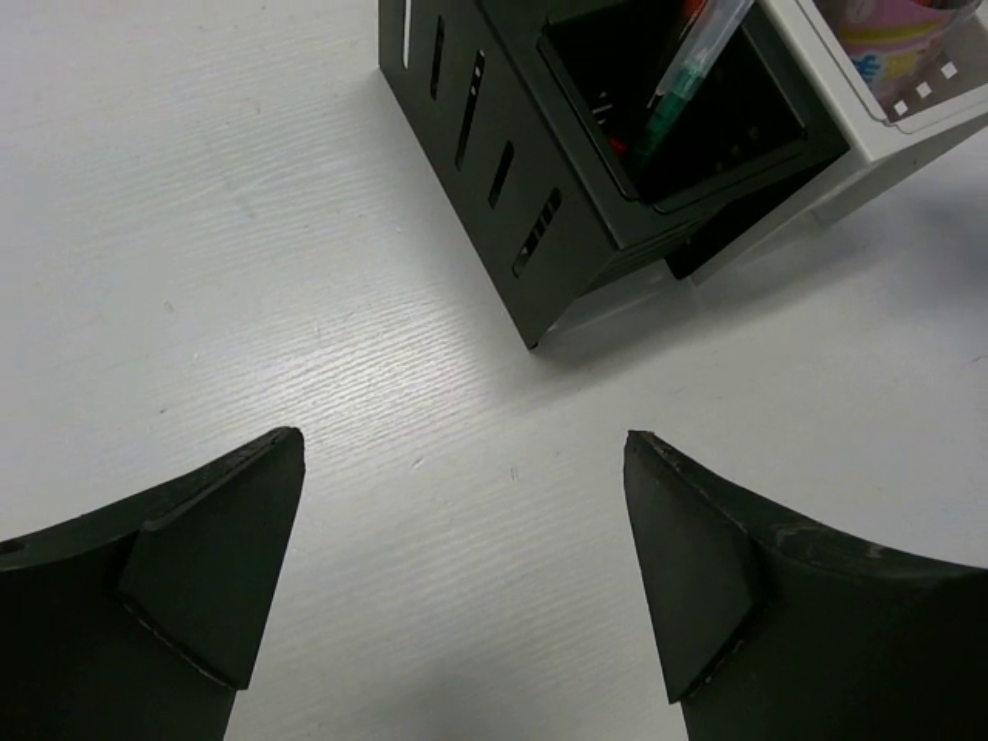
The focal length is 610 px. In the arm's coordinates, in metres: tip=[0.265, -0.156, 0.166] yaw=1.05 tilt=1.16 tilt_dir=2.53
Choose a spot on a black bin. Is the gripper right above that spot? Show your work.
Black bin: pixel (505, 85)
Going straight down, the gripper lands at: (413, 494)
Offset right in the picture ~ 0.020 m
Offset up in the picture ~ 0.138 m
Picture right, in the arm's axes = (cos(yaw), sin(yaw)) = (cos(1.05), sin(1.05)) = (0.498, 0.867)
Picture up, in the arm's axes = (-sin(yaw), cos(yaw)) = (-0.867, 0.498)
Move = offset right * picture right + offset up * picture up = 0.020 * (0.498, 0.867) + 0.138 * (-0.867, 0.498) = (-0.110, 0.086) m
New position = tip + move = (0.265, -0.156) + (-0.110, 0.086) = (0.155, -0.070) m
Distance to move = sqrt((-0.110)**2 + 0.086**2) = 0.140 m
Lined up (within 0.02 m)? 0.140 >= 0.02, so no
